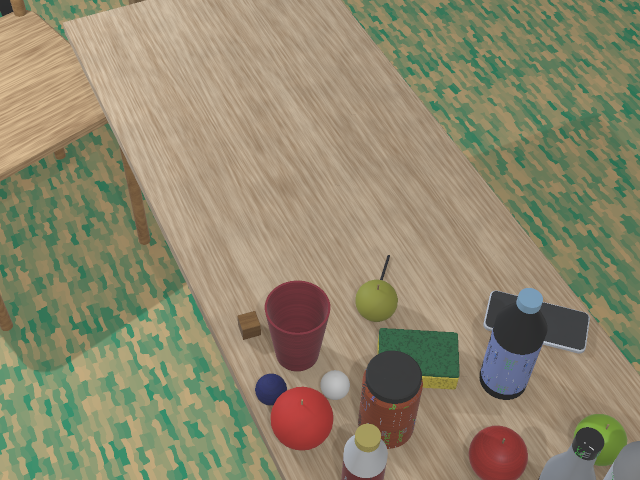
Quick one: depth of the cube at pixel (249, 325)? Tell me briefly.
Roughly 4.3 feet from the viewpoint.
distance from camera to the point at (81, 391)? Tell me briefly.
Looks like 6.6 feet.
please estimate depth for the ball at pixel (335, 385)
Answer in a sentence.
It's roughly 4.1 feet from the lens.
If I'm looking through this camera, how far away is the sponge at pixel (427, 352)? Tell me briefly.
4.2 feet, roughly.
